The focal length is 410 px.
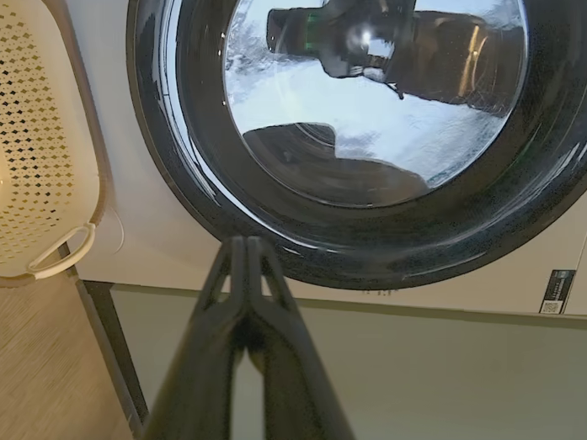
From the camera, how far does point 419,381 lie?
602mm

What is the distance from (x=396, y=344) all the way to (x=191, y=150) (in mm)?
370

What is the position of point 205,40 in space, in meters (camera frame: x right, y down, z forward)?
(-0.095, -0.195, 0.429)

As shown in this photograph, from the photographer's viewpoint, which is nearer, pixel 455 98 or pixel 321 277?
pixel 455 98

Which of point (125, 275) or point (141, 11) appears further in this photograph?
point (125, 275)

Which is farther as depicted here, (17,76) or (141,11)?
(17,76)

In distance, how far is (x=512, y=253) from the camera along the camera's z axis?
0.480 m

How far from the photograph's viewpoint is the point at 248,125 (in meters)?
0.477

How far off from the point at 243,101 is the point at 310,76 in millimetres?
81

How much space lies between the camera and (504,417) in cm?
60.0

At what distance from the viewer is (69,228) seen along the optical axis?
475 mm

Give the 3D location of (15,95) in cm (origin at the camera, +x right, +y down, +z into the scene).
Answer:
(-34.6, -15.5, 46.7)

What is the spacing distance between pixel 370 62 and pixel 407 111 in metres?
0.064

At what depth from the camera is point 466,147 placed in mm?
448

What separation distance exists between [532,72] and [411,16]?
0.125 metres

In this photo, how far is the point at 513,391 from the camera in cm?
57.4

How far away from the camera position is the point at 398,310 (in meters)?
0.549

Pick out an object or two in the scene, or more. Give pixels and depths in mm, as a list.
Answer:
- door (552, 177): 409 mm
